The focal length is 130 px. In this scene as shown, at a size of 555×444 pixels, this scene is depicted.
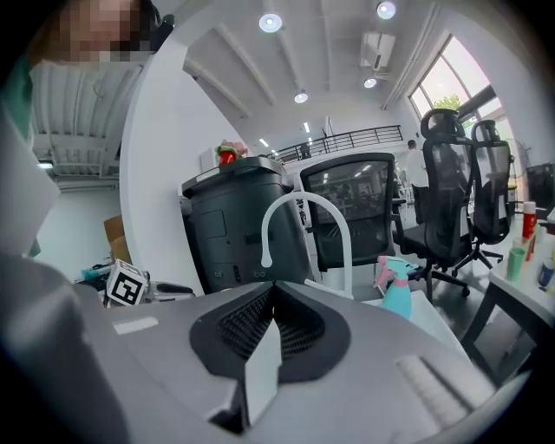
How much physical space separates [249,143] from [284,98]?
107.23 inches

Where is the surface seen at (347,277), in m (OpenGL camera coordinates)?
(0.155, -0.130, -0.252)

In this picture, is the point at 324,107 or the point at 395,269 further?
the point at 324,107

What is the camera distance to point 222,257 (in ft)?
1.923

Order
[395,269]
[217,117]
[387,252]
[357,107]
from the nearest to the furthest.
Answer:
1. [395,269]
2. [387,252]
3. [217,117]
4. [357,107]

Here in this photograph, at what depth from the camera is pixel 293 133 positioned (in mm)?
5326

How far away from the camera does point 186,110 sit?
141.8cm

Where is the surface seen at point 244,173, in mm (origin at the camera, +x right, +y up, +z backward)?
(-139, 187, -536)

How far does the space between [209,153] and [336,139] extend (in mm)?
5012

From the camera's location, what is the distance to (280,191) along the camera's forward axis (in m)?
0.562

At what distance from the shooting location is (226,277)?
0.592 m

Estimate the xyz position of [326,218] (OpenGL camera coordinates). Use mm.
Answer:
(285, -8, -722)

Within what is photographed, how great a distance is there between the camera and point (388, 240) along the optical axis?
24.80 inches

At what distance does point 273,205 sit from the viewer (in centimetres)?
30.3

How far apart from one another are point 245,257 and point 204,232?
0.831 feet

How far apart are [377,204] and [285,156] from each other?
5580 millimetres

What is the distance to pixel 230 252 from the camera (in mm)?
571

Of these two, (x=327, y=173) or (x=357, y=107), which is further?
(x=357, y=107)

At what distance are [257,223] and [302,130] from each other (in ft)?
20.239

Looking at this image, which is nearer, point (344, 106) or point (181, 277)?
point (181, 277)

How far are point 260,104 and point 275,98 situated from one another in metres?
0.682

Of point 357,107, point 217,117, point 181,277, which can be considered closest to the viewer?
point 181,277

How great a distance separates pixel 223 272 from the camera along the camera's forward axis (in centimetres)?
59.5
